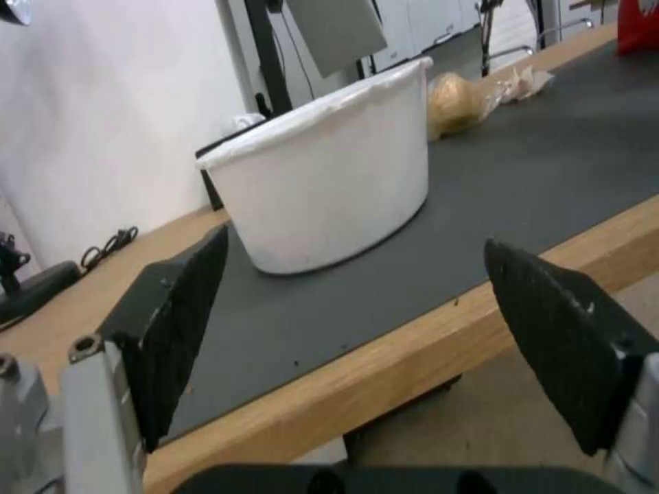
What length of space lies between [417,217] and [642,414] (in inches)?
8.96

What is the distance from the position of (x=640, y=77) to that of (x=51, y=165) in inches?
40.39

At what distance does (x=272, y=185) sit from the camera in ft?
0.79

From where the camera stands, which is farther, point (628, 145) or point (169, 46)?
point (169, 46)

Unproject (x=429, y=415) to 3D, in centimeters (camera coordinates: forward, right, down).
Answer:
(111.1, 33.6, 42.5)

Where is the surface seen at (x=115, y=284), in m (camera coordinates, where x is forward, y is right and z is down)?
(0.494, -0.320, 0.042)

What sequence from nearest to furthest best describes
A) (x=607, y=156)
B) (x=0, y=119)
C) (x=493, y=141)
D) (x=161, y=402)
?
(x=161, y=402) → (x=607, y=156) → (x=493, y=141) → (x=0, y=119)

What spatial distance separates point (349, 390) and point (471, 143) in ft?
1.05

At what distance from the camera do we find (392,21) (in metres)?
2.75

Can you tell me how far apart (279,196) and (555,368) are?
19.1cm

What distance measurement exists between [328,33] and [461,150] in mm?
1681

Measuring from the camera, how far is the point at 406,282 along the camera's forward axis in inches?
8.61

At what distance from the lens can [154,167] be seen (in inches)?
29.78

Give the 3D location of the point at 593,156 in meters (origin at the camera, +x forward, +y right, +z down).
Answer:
(0.266, 0.213, -0.054)

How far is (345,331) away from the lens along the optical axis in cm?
20.1

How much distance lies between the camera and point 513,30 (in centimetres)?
240.2

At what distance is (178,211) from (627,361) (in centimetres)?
83.3

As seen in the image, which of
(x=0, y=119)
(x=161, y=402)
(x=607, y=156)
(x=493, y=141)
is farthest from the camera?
(x=0, y=119)

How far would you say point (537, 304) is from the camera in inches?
3.71

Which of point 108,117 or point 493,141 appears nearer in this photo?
point 493,141

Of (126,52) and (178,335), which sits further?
(126,52)

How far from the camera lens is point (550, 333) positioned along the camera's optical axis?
90mm

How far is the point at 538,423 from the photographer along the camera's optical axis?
0.97 m
